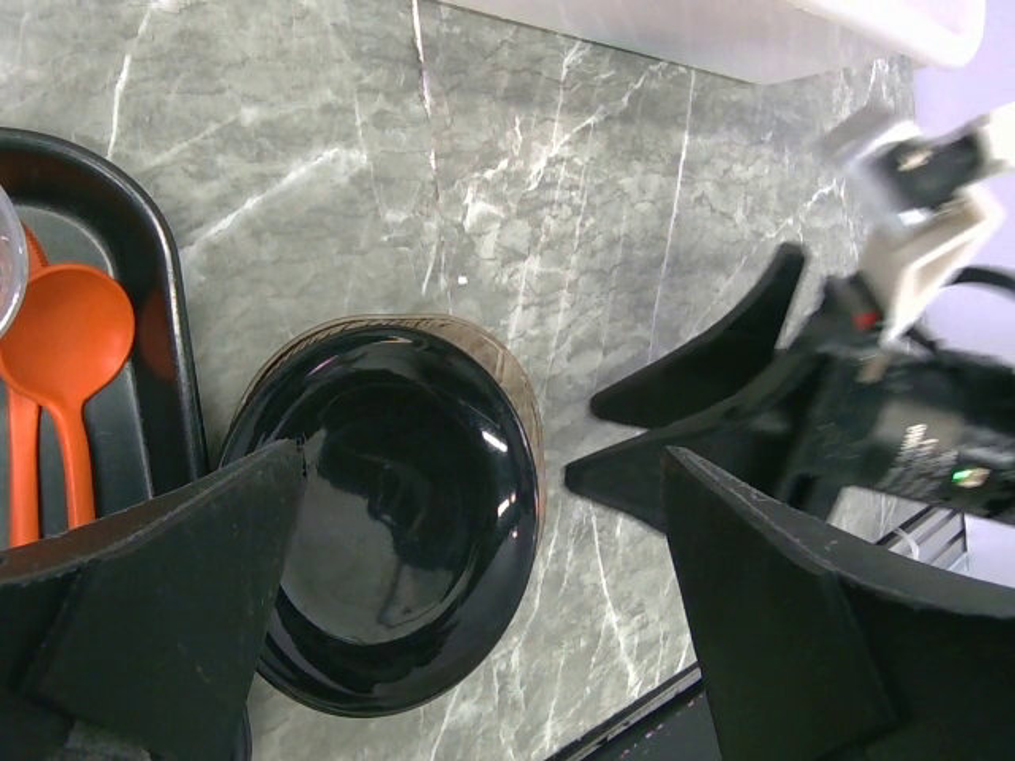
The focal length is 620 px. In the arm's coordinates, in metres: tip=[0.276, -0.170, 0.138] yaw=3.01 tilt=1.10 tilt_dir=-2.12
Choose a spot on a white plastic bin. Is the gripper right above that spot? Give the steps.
White plastic bin: pixel (752, 40)
Where the gripper would land: (314, 445)
Offset right in the picture ≈ 0.219 m
Offset up in the picture ≈ 0.225 m
Picture right, in the arm's axes = (cos(yaw), sin(yaw)) = (cos(3.01), sin(3.01)) = (-0.991, 0.131)
Picture up, in the arm's axes = (-sin(yaw), cos(yaw)) = (-0.131, -0.991)
Move = offset right * picture right + offset up * picture up = 0.219 * (-0.991, 0.131) + 0.225 * (-0.131, -0.991) = (-0.247, -0.194) m
New position = tip + move = (0.276, -0.170) + (-0.247, -0.194) = (0.029, -0.364) m
Length of the move = sqrt((-0.247)^2 + (-0.194)^2) = 0.314 m
Lined up (within 0.02 m)? 0.314 >= 0.02, so no
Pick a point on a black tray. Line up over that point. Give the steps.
Black tray: pixel (89, 214)
Where the gripper would land: (314, 445)
Offset right in the picture ≈ -0.076 m
Offset up in the picture ≈ 0.076 m
Picture right, in the arm's axes = (cos(yaw), sin(yaw)) = (cos(3.01), sin(3.01)) = (-0.991, 0.131)
Picture up, in the arm's axes = (-sin(yaw), cos(yaw)) = (-0.131, -0.991)
Move = offset right * picture right + offset up * picture up = -0.076 * (-0.991, 0.131) + 0.076 * (-0.131, -0.991) = (0.065, -0.085) m
New position = tip + move = (0.276, -0.170) + (0.065, -0.085) = (0.341, -0.255) m
Length of the move = sqrt(0.065^2 + (-0.085)^2) = 0.107 m
Lined up before moving (within 0.02 m)? 0.107 >= 0.02, so no
